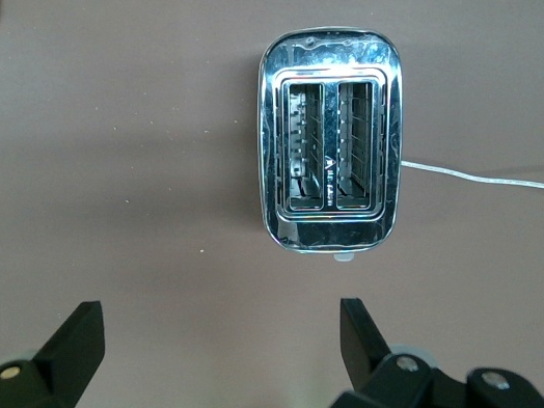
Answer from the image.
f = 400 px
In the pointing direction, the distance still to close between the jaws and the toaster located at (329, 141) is 286 millimeters.
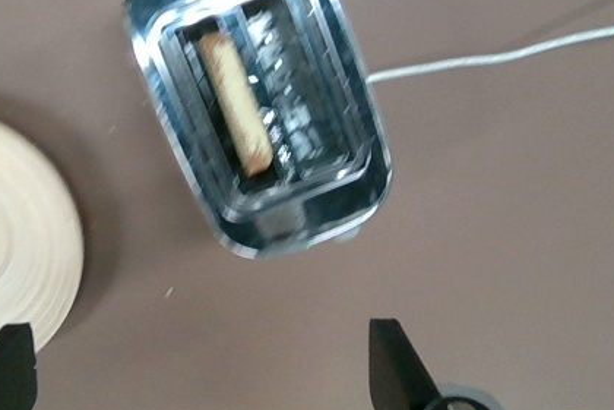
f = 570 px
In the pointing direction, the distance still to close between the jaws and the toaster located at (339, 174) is 267 millimeters.
